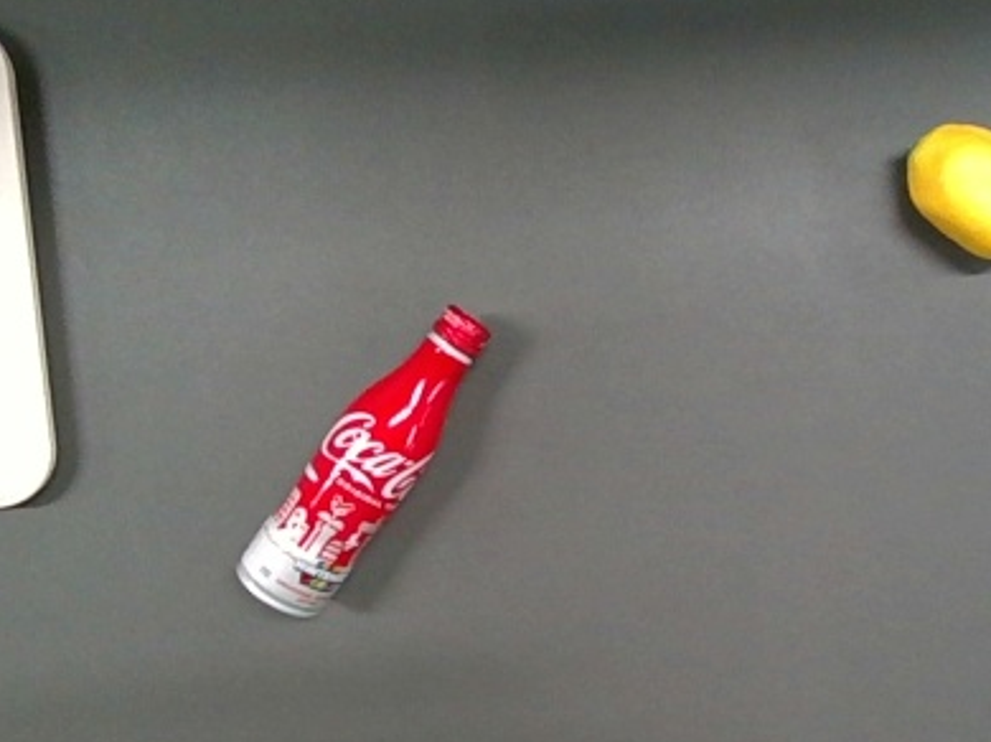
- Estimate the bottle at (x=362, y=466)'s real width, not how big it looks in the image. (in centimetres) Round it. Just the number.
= 5
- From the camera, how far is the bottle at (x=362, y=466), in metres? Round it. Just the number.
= 0.52
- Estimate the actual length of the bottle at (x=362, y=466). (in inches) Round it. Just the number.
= 8
